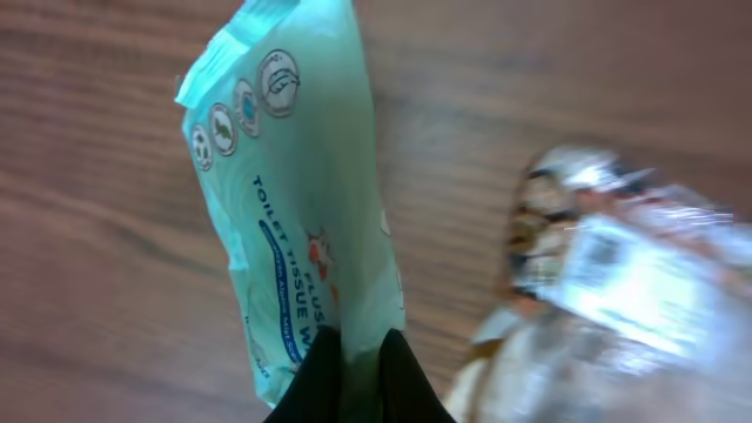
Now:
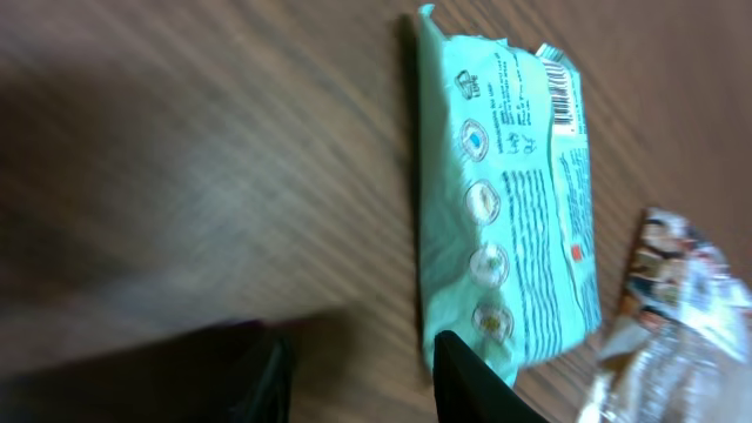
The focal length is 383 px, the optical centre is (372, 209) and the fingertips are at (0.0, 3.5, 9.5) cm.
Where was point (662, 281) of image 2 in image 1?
[539, 254]
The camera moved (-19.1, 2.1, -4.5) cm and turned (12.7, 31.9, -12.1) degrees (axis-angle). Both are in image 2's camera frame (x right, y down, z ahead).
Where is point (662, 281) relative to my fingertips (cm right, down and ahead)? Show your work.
In image 1: (539, 254)
Lens distortion: small
Without the rotation = (539, 254) rotated by (-12.7, -31.9, 12.1) degrees = (297, 351)
Parallax in x = 297 - 662 = -365 px
Pixels from centre = 297 - 372 = -75 px
Depth = (focal length * move right - pixels from centre * move ahead) / parallax = (383 * (-19.1) - (-75) * (-4.5)) / (-365) = (-7315.3 - 337.5) / (-365) = -7652.8 / (-365) = 21.0 cm
Right of the camera ~ 16.1 cm
Down from the camera ~ 4.0 cm
From the fingertips = (right, down, depth) - fingertips = (16.1, 4.0, 21.0) - (0.0, 3.5, 9.5) = (16.1, 0.5, 11.5) cm
Is that point where the fingertips would close? no
